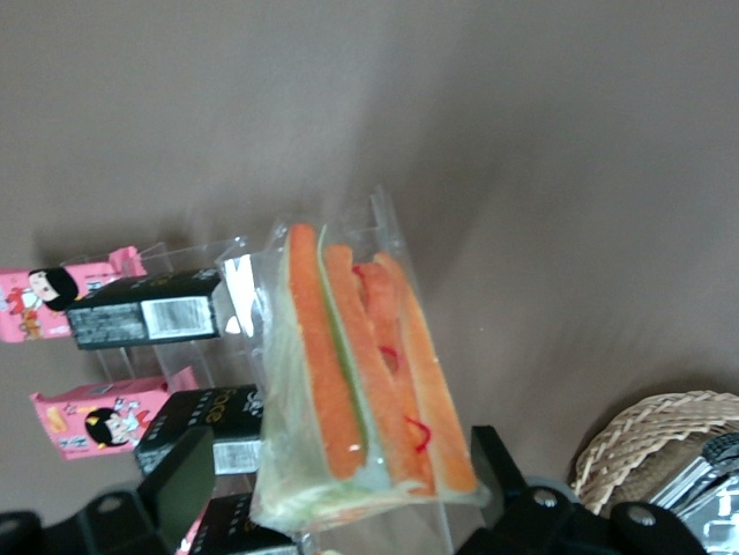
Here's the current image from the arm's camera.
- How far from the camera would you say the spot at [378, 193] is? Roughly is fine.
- 34 cm
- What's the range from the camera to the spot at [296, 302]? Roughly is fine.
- 16 cm
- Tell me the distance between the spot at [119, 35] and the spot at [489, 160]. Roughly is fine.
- 28 cm
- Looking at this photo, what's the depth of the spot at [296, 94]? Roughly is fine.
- 32 cm
